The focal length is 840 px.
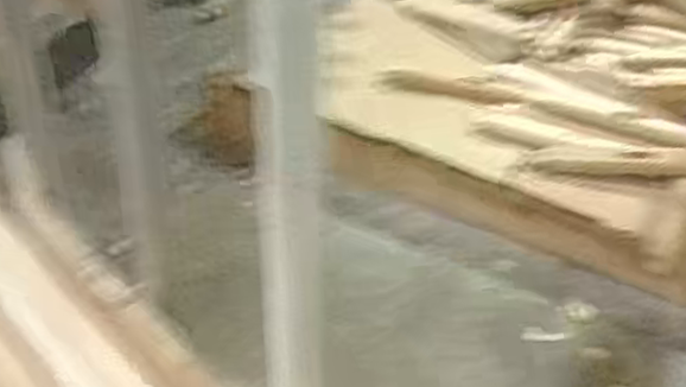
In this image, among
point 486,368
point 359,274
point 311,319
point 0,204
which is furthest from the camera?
point 359,274

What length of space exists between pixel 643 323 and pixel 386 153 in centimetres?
43.2

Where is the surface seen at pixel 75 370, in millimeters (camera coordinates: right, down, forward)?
(-216, 144, 692)

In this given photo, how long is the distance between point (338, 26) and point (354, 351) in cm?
63.1

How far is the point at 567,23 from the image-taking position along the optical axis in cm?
146.4

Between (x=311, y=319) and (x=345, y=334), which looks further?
(x=345, y=334)

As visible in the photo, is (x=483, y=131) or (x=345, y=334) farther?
(x=483, y=131)

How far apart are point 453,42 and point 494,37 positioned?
0.235 feet

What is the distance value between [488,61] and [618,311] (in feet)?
1.666

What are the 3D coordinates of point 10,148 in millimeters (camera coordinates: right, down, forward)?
(-300, -39, 793)

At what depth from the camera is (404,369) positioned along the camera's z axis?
1.076m

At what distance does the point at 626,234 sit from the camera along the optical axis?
1118mm

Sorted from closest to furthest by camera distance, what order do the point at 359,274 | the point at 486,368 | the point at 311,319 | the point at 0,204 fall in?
1. the point at 311,319
2. the point at 0,204
3. the point at 486,368
4. the point at 359,274

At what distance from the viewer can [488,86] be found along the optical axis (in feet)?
4.336

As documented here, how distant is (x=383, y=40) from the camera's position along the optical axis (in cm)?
145.9

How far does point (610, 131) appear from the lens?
1252mm

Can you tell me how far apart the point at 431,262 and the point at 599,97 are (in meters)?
0.373

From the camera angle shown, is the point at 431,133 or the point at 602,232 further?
the point at 431,133

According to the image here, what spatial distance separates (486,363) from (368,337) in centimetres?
15.9

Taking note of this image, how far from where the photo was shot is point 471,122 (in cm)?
130.0

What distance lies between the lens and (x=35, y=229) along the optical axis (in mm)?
759

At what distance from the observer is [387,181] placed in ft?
3.933

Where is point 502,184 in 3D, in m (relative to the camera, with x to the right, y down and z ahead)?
(0.229, -0.013, 1.194)
